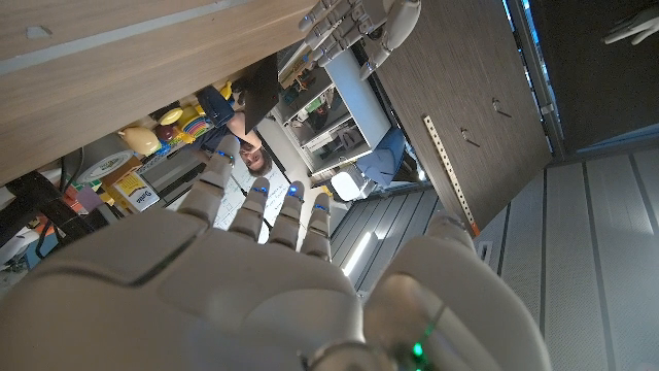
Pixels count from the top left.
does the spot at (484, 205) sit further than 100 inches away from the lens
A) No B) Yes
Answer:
A
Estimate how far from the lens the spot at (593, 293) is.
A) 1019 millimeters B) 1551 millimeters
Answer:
A
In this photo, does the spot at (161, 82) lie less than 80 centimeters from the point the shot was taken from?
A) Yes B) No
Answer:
A
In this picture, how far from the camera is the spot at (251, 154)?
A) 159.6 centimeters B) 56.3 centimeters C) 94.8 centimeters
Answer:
A
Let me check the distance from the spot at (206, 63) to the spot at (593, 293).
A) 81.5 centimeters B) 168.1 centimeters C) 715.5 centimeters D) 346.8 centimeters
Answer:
B
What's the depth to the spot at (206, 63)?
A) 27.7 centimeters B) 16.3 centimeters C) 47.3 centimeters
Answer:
C
